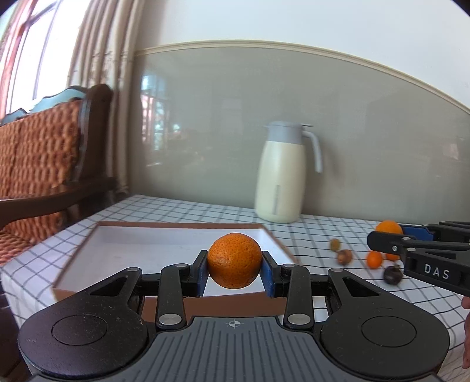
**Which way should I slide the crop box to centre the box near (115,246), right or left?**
left

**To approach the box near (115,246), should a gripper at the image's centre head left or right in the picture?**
left

